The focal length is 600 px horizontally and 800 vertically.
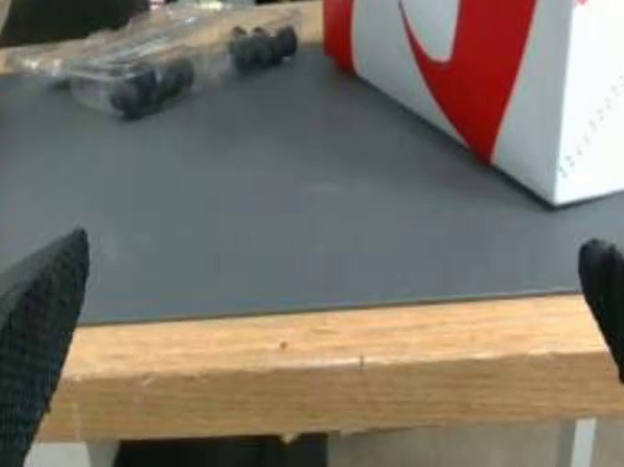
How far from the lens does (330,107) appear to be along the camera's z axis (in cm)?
40.9

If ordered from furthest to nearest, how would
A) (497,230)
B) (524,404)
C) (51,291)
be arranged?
(497,230) → (524,404) → (51,291)

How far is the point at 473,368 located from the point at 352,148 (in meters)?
0.166

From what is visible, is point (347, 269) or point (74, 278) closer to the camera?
point (74, 278)

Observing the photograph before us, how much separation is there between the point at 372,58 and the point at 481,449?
1003 millimetres

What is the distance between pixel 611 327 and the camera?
0.378ft

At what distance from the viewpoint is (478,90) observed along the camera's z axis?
0.303m

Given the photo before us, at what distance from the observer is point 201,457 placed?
1230 mm

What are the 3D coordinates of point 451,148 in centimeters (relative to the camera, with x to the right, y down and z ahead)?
(7.6, -3.6, 33.6)

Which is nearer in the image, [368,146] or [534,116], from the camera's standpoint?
[534,116]

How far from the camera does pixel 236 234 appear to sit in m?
0.275

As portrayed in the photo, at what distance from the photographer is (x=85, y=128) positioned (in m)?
0.418

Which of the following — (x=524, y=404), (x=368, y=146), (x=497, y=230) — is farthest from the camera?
(x=368, y=146)

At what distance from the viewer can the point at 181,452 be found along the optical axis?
123.3cm

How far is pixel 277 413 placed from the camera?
20.7 centimetres

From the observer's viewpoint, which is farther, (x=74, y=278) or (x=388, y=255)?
(x=388, y=255)

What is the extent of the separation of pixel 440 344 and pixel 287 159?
0.162m

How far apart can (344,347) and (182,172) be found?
0.166 meters

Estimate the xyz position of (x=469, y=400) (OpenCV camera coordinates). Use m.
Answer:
(0.053, 0.042, 0.205)

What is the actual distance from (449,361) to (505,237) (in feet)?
0.236

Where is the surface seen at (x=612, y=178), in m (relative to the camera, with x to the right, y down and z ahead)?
(0.134, -0.019, 0.274)

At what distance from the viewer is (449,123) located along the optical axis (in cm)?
33.4

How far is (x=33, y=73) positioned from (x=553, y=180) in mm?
444
